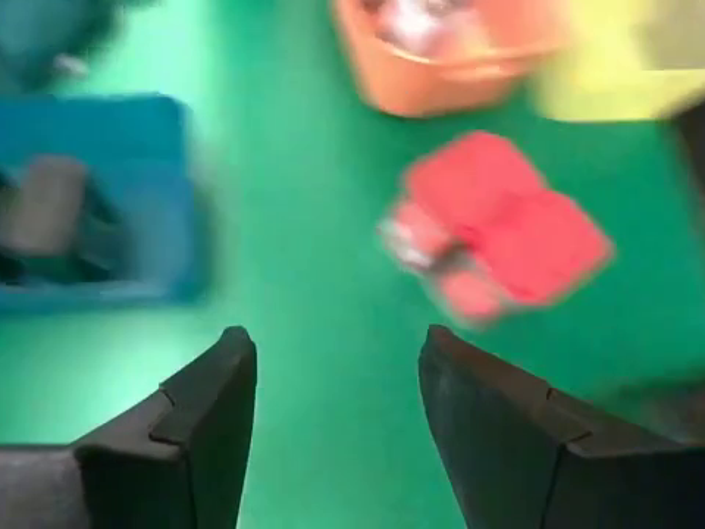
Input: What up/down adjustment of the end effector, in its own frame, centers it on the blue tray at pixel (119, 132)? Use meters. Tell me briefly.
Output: Move the gripper 0.032 meters up.
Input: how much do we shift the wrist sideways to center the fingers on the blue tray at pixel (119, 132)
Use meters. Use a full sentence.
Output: In the left-right direction, the blue tray at pixel (119, 132) is displaced from the claw by 0.128 meters left.
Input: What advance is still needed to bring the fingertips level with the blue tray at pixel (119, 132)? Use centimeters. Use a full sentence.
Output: Ignoring sideways offset, the blue tray at pixel (119, 132) is ahead of the fingertips along the tool axis by 23.5 centimeters.
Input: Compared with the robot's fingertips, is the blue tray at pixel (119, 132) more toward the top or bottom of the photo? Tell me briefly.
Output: The blue tray at pixel (119, 132) is nearer the top of the photo than the robot's fingertips.
